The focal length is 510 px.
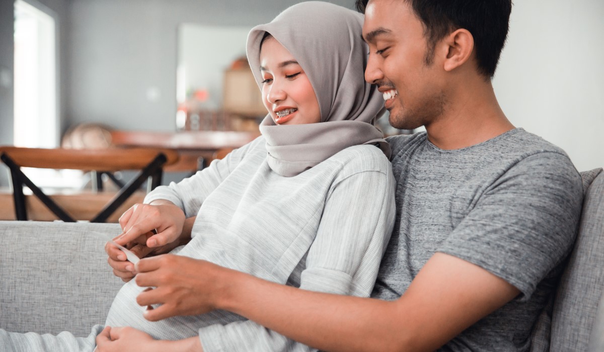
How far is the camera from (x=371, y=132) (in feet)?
3.87

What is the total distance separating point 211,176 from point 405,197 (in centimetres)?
56

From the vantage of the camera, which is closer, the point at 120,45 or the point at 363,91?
the point at 363,91

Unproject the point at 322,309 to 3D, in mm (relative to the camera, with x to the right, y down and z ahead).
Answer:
(34, 221, 848)

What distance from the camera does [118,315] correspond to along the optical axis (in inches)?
41.4

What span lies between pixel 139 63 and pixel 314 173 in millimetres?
7789

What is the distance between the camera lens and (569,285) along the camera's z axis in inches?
36.1

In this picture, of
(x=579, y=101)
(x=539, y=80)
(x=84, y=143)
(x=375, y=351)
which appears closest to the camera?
(x=375, y=351)

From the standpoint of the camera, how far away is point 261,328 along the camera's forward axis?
907mm

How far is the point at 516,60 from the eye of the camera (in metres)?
2.29

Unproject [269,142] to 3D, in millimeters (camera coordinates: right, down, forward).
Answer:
(-75, -76, 1168)

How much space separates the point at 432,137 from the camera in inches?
45.5

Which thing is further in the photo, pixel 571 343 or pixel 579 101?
pixel 579 101

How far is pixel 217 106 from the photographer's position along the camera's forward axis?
334 inches

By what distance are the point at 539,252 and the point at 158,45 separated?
8.11 m

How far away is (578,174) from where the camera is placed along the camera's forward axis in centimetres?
92

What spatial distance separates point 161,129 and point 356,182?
302 inches

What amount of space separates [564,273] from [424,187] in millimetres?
302

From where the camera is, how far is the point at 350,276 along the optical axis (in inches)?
36.1

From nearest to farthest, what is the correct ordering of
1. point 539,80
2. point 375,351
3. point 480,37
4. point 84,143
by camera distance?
point 375,351, point 480,37, point 539,80, point 84,143

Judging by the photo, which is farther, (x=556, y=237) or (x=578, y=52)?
(x=578, y=52)

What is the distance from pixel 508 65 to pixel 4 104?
583 cm

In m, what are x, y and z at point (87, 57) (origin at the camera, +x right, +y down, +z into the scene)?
(-3.37, -1.87, 8.09)
